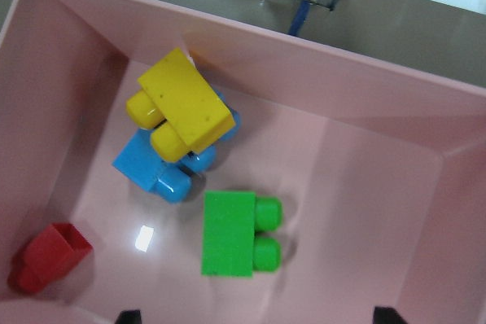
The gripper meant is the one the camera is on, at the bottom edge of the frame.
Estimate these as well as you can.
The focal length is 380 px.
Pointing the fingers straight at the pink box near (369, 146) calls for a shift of 100 millimeters to the right and 69 millimeters up.
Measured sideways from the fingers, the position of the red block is 144 millimeters to the left.
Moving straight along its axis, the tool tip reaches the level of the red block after 137 millimeters.
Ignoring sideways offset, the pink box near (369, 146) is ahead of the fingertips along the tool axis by 149 millimeters.
